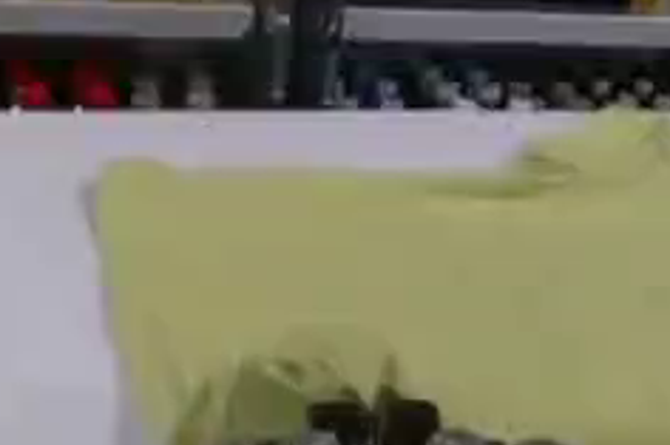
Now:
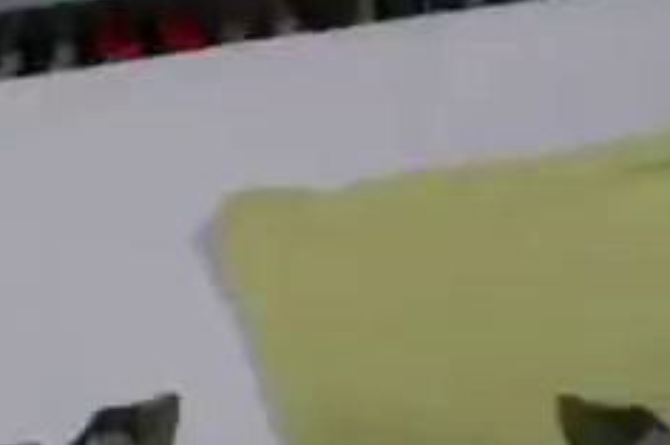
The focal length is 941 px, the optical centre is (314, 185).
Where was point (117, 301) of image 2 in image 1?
out of view
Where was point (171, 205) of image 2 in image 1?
[34, 264]
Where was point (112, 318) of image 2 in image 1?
out of view
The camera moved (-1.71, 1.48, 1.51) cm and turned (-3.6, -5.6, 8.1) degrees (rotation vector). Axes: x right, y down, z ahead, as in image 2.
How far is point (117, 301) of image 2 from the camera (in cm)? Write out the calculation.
In image 1: out of view, so can't triangulate
Depth ≈ 37.5 cm
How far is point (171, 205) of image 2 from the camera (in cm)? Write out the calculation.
In image 1: (34, 264)
Lens distortion: small
With the camera's turn undone = (34, 264) rotated by (3.6, 5.6, -8.1) degrees = (142, 235)
Shift in y = 235 − 205 = 30 px
Pixels from centre = 235 − 185 = 50 px
Depth = (focal length × move down − pixels from centre × move ahead) / shift = (941 × 1.48 − 50 × 1.51) / 30 = (1392.68 − 75.5) / 30 = 1317.18 / 30 = 43.9 cm
